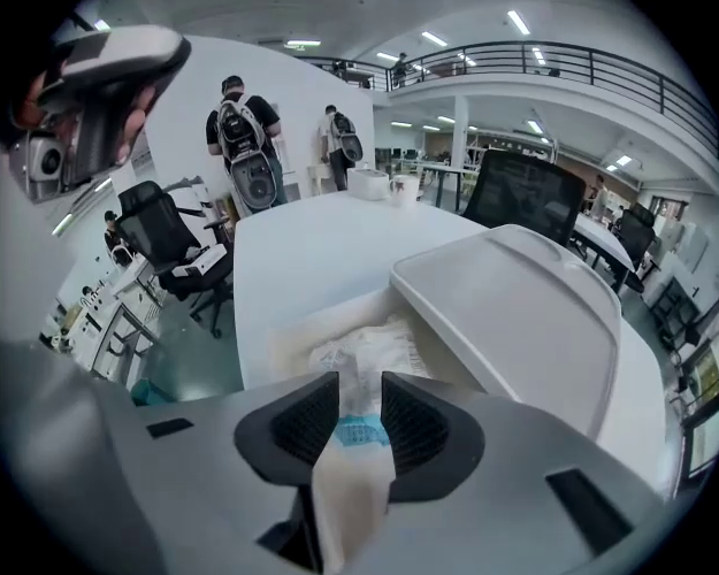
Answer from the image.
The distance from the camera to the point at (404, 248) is thirty-two centimetres.
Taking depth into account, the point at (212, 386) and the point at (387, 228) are one hundred twenty-seven centimetres apart.
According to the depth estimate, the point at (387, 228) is thirty-nine centimetres from the camera.
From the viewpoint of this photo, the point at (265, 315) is twenty-one centimetres away.
